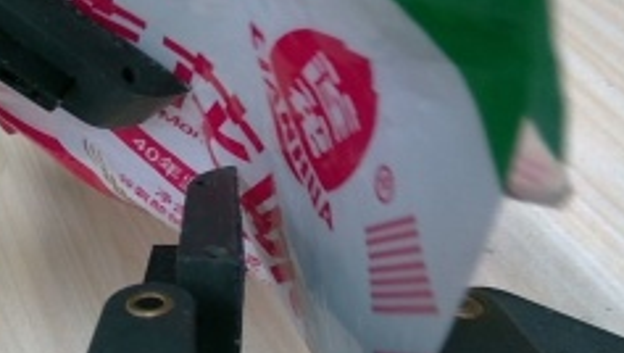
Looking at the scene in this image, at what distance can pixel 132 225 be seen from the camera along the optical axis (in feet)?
0.763

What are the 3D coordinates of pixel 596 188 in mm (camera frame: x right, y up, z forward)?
(102, -4, 227)

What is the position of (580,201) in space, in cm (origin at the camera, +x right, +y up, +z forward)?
(9.6, -0.9, 22.5)

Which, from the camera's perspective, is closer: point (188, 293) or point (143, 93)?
point (188, 293)

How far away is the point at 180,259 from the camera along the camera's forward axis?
0.075 meters

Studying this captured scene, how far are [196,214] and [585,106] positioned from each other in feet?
0.657

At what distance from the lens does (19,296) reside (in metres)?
0.223

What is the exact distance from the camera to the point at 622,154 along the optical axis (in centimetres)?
23.2

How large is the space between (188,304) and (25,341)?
7.22 inches

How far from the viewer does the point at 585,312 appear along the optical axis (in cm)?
20.9

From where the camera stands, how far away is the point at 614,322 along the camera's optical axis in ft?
0.680

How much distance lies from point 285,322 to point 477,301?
0.144 metres

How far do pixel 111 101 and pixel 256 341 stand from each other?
0.135m

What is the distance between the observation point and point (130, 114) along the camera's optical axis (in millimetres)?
104

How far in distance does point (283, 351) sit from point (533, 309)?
10.4 centimetres

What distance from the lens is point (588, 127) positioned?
23.7 cm

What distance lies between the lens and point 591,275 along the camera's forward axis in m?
0.214

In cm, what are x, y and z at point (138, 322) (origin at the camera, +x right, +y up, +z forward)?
(-2.1, -1.7, 6.6)

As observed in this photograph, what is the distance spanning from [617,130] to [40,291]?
23.5 centimetres
